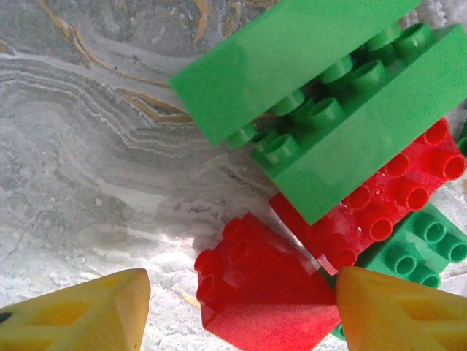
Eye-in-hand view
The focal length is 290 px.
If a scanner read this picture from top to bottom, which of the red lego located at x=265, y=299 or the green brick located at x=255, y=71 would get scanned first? the green brick
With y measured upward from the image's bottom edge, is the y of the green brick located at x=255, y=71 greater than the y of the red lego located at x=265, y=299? yes
